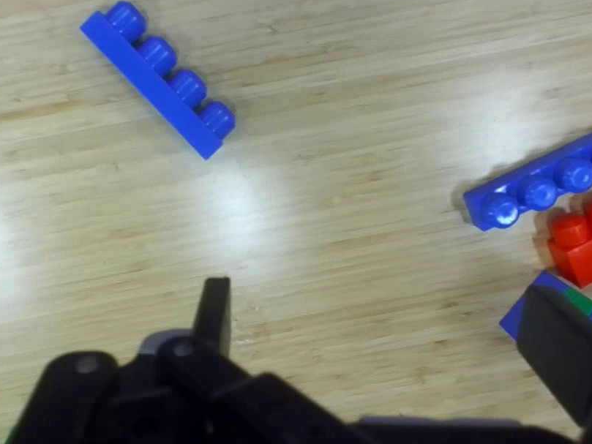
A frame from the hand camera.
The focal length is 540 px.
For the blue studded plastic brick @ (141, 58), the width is 3.6 cm.
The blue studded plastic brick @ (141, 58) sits 38.2 cm from the camera.
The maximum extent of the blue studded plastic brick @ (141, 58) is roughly 12.0 cm.
